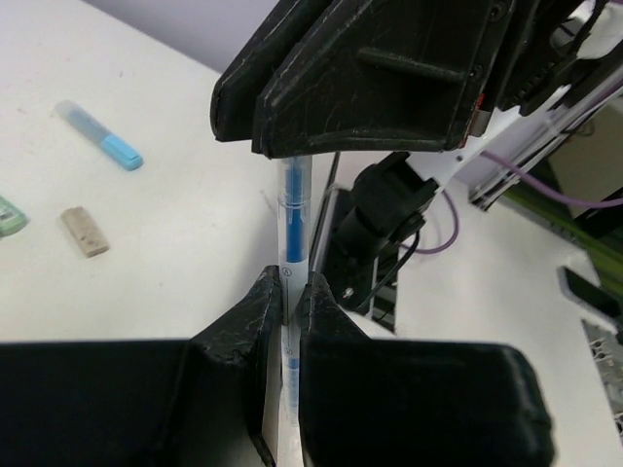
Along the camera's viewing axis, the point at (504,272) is 66 centimeters out.
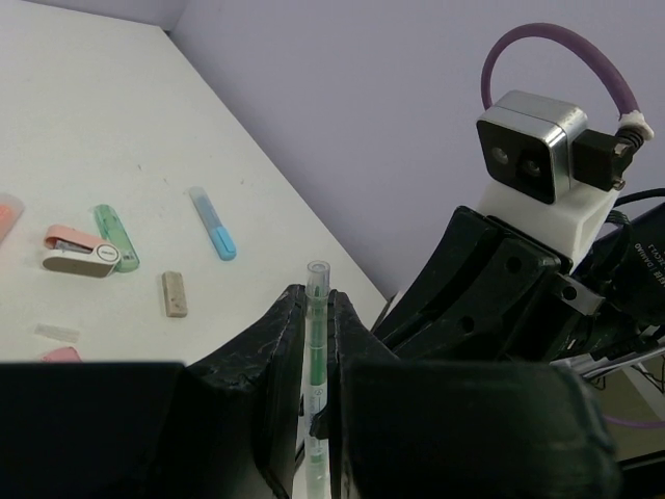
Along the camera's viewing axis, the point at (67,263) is 38 centimeters out.
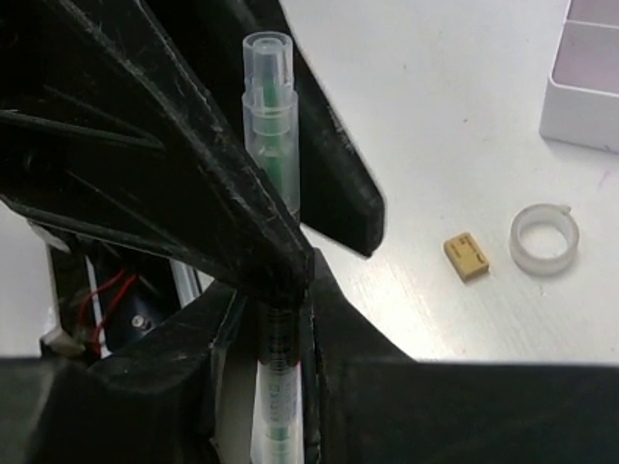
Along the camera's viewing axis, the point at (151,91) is 10 centimeters out.
